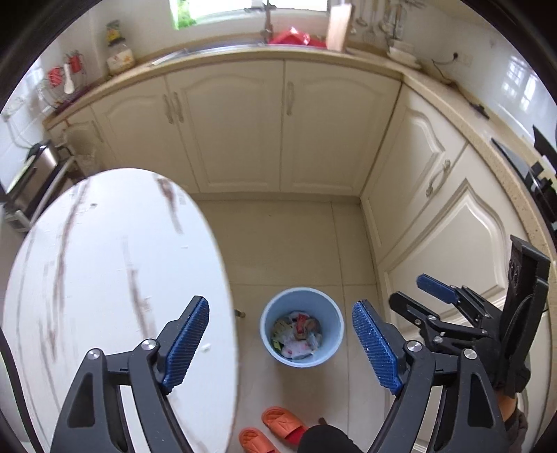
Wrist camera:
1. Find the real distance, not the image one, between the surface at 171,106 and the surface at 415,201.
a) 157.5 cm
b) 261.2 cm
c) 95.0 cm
c)
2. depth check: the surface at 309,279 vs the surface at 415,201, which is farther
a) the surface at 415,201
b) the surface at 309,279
b)
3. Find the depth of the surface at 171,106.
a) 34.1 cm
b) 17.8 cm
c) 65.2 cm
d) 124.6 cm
c)
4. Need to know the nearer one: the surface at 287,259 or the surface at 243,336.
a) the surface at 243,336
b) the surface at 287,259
a)
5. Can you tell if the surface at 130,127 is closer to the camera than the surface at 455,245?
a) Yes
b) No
b)
